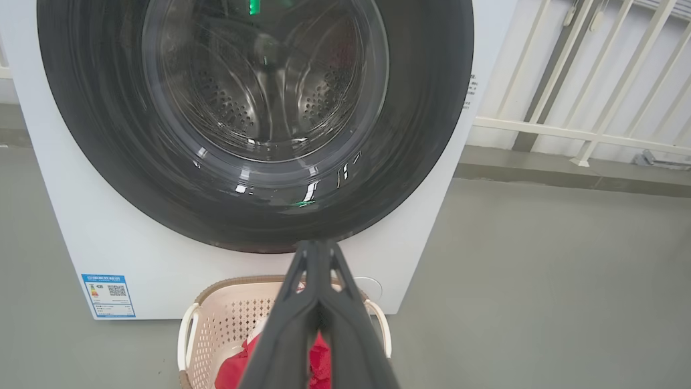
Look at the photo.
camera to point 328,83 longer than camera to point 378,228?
No.
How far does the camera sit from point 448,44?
Roughly 15.7 inches.
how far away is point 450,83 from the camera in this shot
Roughly 16.7 inches.
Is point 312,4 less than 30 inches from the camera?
Yes.
